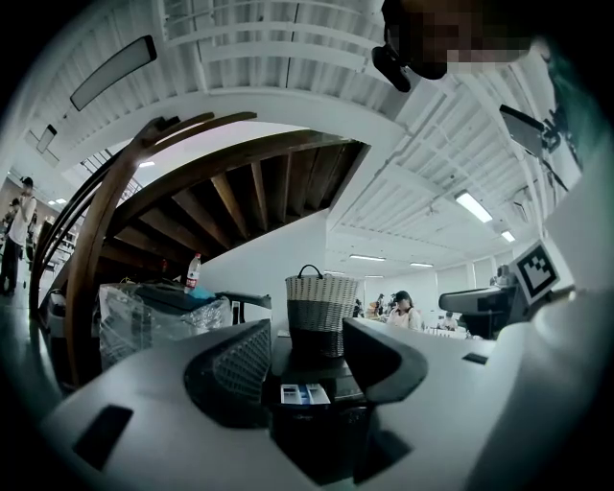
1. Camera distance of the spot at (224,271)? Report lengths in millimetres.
Roughly 1809 millimetres from the viewpoint.
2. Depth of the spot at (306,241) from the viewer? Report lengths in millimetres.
Maybe 2172 millimetres.
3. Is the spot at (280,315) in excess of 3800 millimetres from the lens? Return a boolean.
False
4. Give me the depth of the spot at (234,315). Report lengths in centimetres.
Around 119.1 centimetres.
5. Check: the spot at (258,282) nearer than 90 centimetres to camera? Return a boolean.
False
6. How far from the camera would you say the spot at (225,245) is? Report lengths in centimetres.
Roughly 175.7 centimetres.
